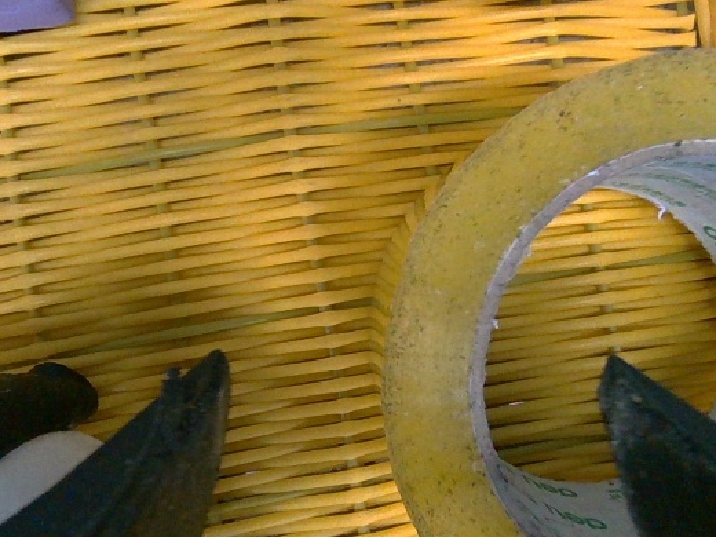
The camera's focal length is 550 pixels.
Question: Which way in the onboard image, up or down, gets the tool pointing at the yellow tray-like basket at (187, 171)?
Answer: Up

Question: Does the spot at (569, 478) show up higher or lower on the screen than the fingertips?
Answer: Lower

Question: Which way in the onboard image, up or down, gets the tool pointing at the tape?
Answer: Up

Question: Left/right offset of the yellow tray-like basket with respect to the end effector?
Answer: 5.2 centimetres to the left

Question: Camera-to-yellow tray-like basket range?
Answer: 13.6 centimetres

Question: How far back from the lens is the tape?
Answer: 9.0 centimetres

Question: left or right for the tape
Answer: Right

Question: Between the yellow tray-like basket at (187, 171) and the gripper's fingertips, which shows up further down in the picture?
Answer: The gripper's fingertips

